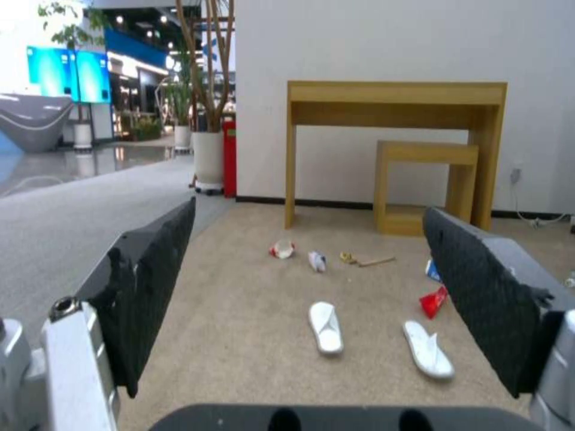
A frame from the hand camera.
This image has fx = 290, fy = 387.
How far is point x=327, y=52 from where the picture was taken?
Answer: 2.313 m from the camera.
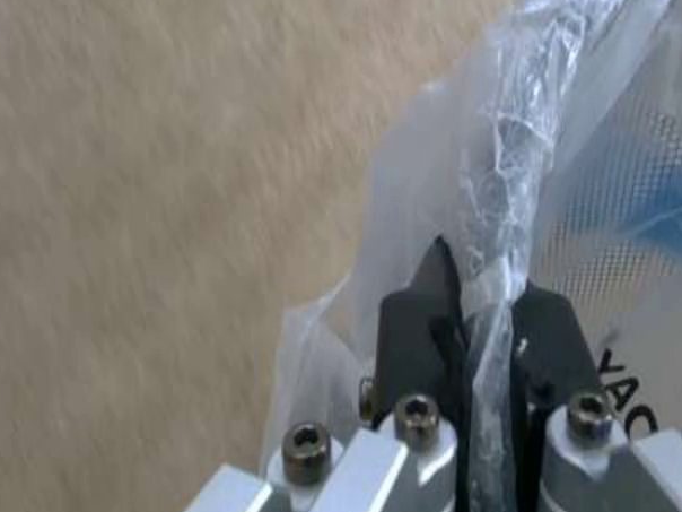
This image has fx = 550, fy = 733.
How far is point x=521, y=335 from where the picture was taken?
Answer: 0.107 m from the camera.
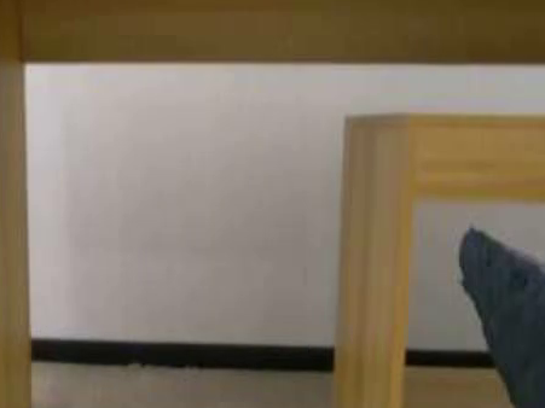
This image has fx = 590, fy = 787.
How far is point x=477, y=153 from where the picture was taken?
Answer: 0.830 m from the camera.
